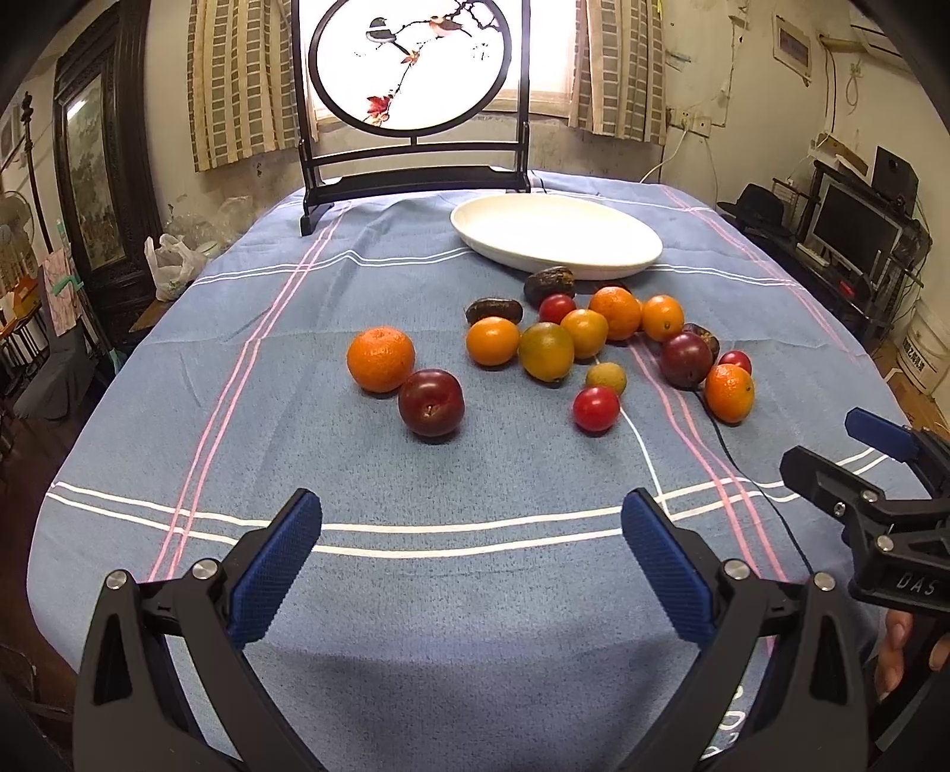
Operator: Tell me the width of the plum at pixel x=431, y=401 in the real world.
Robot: Roughly 36 millimetres.
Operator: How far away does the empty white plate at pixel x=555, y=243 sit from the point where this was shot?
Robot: I'd estimate 408 millimetres.
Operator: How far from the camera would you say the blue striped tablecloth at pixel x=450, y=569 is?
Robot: Maybe 158 millimetres.
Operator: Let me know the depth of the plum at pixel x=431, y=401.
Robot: Depth: 197 millimetres.
